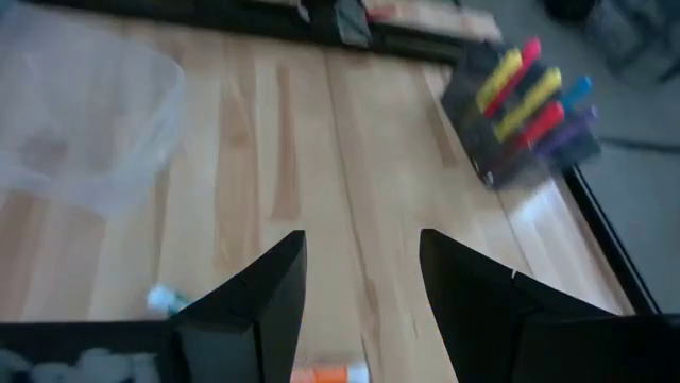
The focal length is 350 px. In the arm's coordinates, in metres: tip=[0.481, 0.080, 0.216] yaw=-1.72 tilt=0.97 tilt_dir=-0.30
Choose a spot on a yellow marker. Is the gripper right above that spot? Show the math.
Yellow marker: at (511, 63)
Going straight down, the gripper lands at: (291, 355)
Error right in the picture ≈ 0.230 m
Error up in the picture ≈ 0.315 m
Picture right, in the arm's axes = (cos(yaw), sin(yaw)) = (cos(-1.72), sin(-1.72)) = (-0.149, -0.989)
Picture up, in the arm's axes = (-sin(yaw), cos(yaw)) = (0.989, -0.149)
Move = error right × picture right + error up × picture up = 0.230 × (-0.149, -0.989) + 0.315 × (0.989, -0.149) = (0.277, -0.274) m
New position = tip + move = (0.481, 0.080) + (0.277, -0.274) = (0.758, -0.194) m
Distance to move = √(0.277² + (-0.274)²) = 0.390 m
Lined up (within 0.02 m)? 0.390 ≥ 0.02, so no
